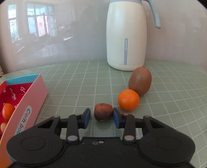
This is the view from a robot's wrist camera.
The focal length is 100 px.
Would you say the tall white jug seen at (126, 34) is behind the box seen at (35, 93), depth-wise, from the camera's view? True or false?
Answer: true
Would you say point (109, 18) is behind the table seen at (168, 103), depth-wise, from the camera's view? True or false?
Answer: true
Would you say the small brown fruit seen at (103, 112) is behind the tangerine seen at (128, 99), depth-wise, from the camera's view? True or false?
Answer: false
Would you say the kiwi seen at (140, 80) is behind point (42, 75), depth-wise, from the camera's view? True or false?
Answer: false
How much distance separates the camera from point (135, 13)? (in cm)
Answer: 18.5 cm
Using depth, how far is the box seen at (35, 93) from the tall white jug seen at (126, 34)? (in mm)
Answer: 254 mm
